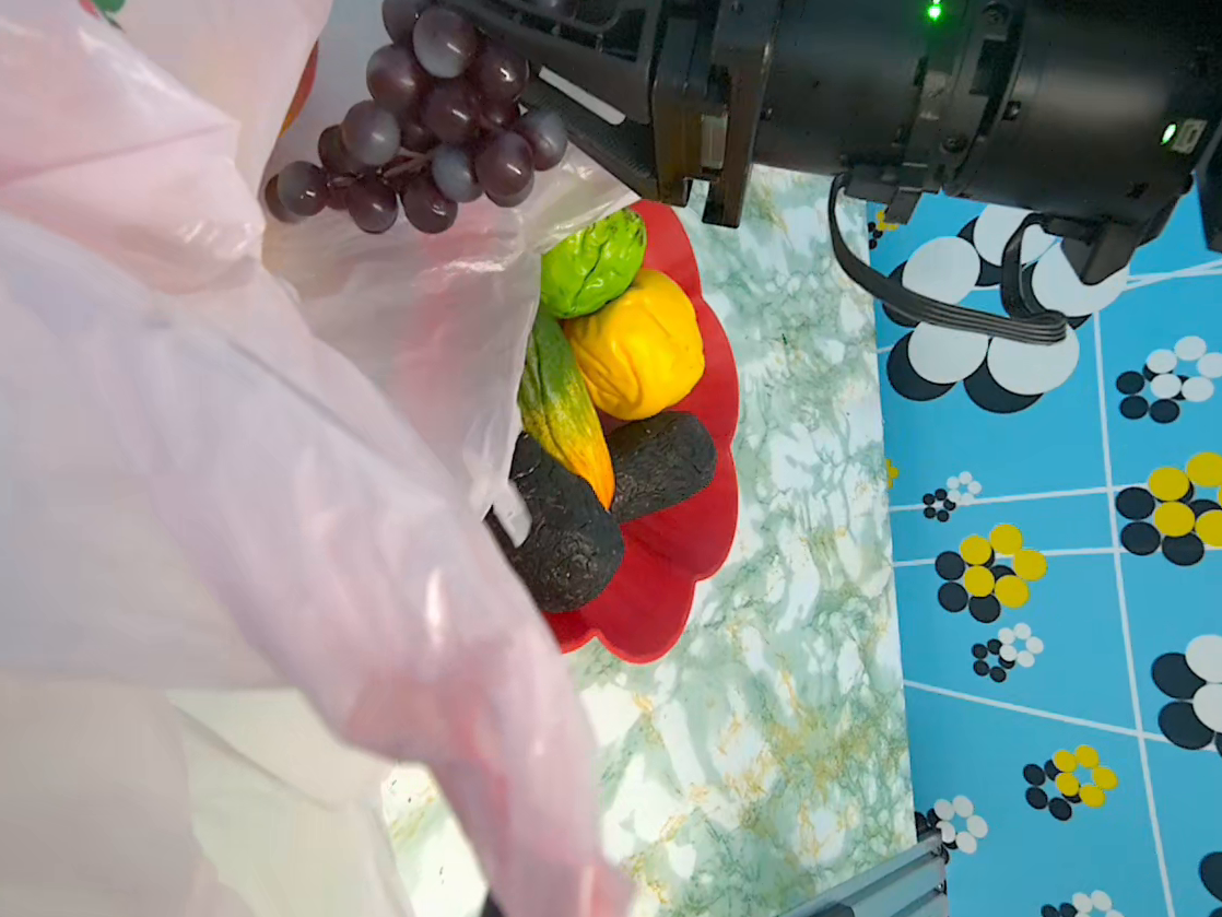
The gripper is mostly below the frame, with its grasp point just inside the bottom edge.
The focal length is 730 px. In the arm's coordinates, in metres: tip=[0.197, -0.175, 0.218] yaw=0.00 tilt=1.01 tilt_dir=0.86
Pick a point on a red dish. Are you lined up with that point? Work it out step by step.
Red dish: pixel (676, 540)
Going straight down, the gripper lands at: (61, 711)
Offset right in the image ≈ 0.294 m
Offset up in the image ≈ 0.065 m
Image right, in the arm's axes = (cos(yaw), sin(yaw)) = (cos(0.00), sin(0.00)) = (1.000, 0.000)
Image up, in the arm's axes = (-sin(yaw), cos(yaw)) = (0.000, 1.000)
Move = offset right × image right + offset up × image up = 0.294 × (1.000, 0.000) + 0.065 × (0.000, 1.000) = (0.294, 0.065) m
Target = tip + move = (0.197, -0.175) + (0.294, 0.065) = (0.491, -0.110) m
Length of the move = √(0.294² + 0.065²) = 0.301 m
Lined up (within 0.02 m)? 0.301 ≥ 0.02, so no
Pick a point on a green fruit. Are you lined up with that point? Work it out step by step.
Green fruit: pixel (588, 267)
Going straight down, the gripper lands at: (61, 711)
Offset right in the image ≈ 0.186 m
Offset up in the image ≈ 0.182 m
Image right, in the arm's axes = (cos(yaw), sin(yaw)) = (cos(0.00), sin(0.00)) = (1.000, 0.000)
Image up, in the arm's axes = (-sin(yaw), cos(yaw)) = (0.000, 1.000)
Move = offset right × image right + offset up × image up = 0.186 × (1.000, 0.000) + 0.182 × (0.000, 1.000) = (0.186, 0.182) m
Target = tip + move = (0.197, -0.175) + (0.186, 0.182) = (0.383, 0.007) m
Length of the move = √(0.186² + 0.182²) = 0.260 m
Lined up (within 0.02 m)? 0.260 ≥ 0.02, so no
